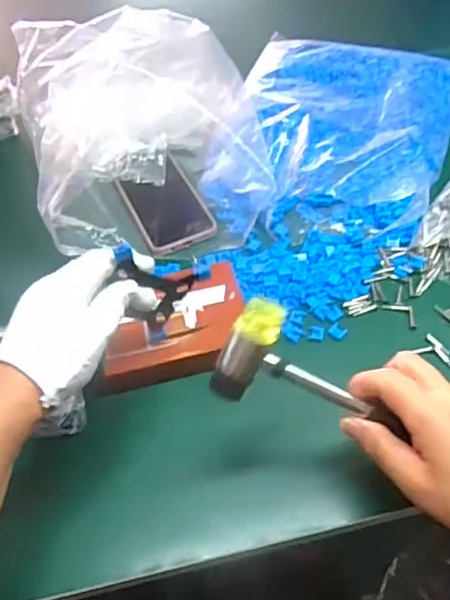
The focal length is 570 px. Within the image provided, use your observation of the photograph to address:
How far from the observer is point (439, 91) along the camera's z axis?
28.65 inches

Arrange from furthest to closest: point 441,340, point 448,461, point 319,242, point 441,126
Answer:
point 441,126
point 319,242
point 441,340
point 448,461

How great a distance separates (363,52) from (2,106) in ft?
1.597

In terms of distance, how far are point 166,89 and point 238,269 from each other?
32.1cm

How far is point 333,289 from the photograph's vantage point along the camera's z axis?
568 millimetres

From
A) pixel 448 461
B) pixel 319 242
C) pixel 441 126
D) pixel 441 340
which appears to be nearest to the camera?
pixel 448 461

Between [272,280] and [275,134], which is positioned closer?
[272,280]

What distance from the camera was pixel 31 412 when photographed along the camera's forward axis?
0.363m

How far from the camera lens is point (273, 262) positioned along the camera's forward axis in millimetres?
594

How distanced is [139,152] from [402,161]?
0.312 meters

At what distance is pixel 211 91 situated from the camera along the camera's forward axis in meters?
0.774

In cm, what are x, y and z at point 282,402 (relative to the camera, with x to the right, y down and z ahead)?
(5.1, 9.2, 50.3)

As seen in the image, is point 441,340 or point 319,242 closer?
point 441,340

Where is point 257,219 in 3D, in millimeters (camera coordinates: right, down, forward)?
(36, -89, 627)

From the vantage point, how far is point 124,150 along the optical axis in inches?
27.48

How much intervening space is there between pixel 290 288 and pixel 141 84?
1.240 ft

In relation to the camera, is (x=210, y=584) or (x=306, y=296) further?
(x=210, y=584)

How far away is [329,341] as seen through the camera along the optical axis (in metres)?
0.538

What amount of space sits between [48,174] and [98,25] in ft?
0.701

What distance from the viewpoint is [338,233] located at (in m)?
0.619

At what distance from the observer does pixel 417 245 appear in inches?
23.61

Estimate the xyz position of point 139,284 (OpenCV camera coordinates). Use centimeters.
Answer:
(-6.8, -1.3, 45.0)

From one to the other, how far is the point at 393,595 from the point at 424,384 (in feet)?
2.916
